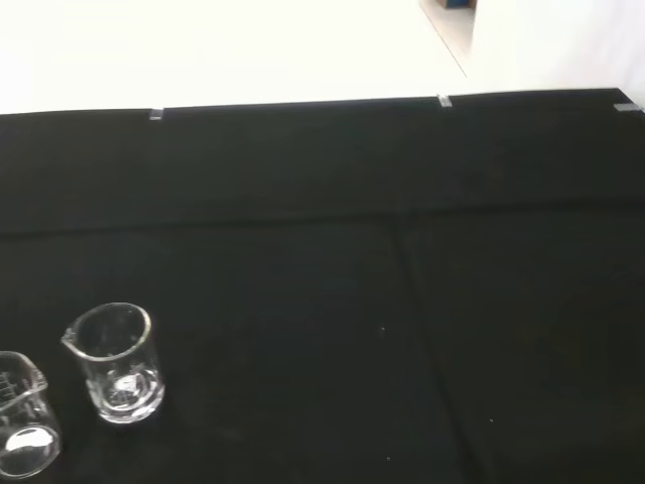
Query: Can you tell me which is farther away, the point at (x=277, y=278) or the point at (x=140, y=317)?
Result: The point at (x=277, y=278).
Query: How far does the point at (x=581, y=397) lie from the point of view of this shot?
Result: About 61.6 centimeters.
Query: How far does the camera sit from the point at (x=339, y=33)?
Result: About 235.1 centimeters.
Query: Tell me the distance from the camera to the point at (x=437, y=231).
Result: About 82.2 centimeters.
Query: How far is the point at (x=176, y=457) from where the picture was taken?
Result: About 55.6 centimeters.
